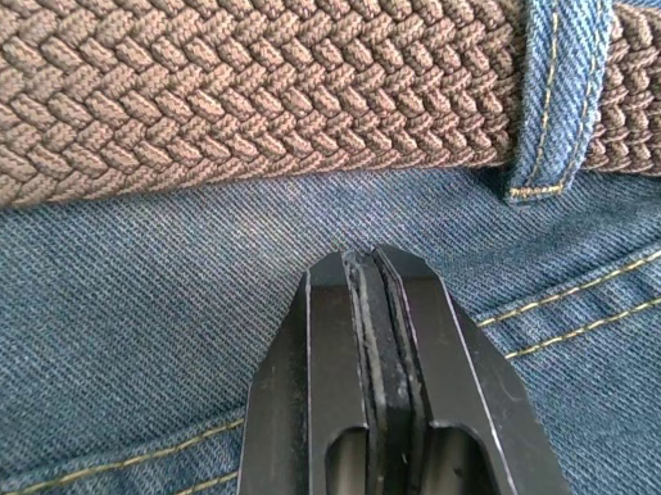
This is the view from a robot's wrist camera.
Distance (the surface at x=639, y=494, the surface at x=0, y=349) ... 11.6 centimetres
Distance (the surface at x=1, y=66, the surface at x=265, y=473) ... 7.4 centimetres
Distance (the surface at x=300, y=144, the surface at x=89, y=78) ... 3.7 centimetres
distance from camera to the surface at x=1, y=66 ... 7.8 centimetres
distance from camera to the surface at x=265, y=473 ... 5.5 centimetres
